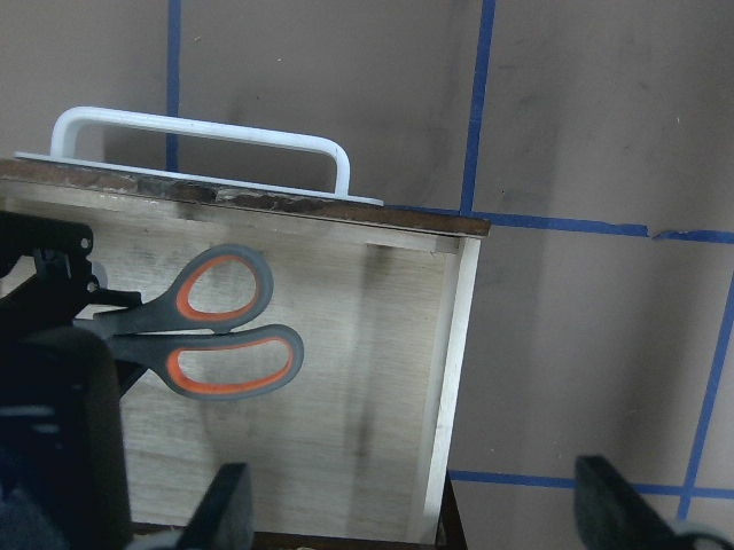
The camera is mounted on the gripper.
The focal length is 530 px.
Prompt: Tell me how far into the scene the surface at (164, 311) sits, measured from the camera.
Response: I'd say 0.270 meters.

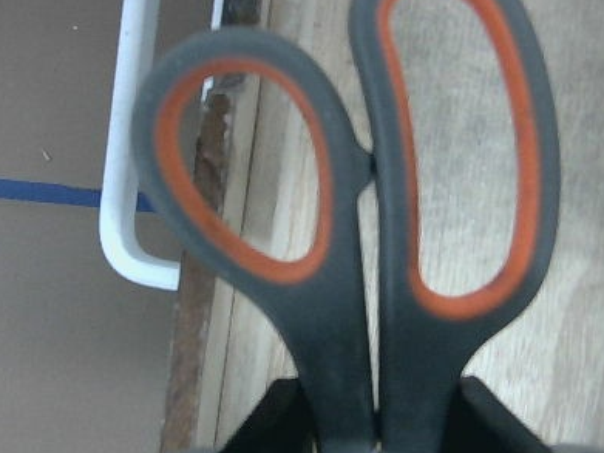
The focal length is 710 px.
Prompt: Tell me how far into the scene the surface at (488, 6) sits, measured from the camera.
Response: I'd say 0.146 meters.

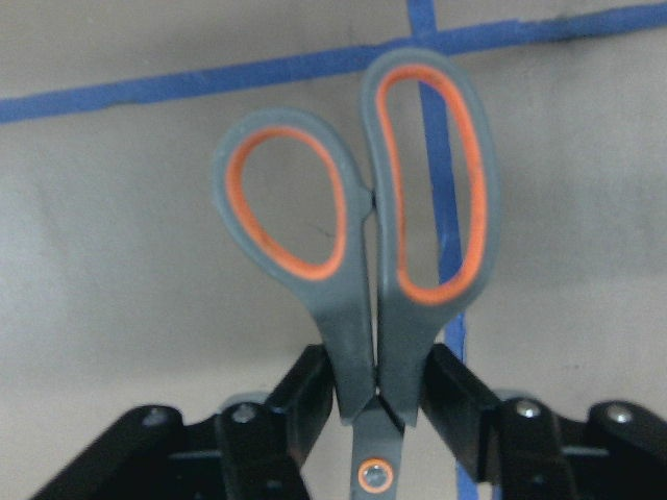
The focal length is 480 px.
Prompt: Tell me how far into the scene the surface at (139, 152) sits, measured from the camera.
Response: I'd say 0.203 meters.

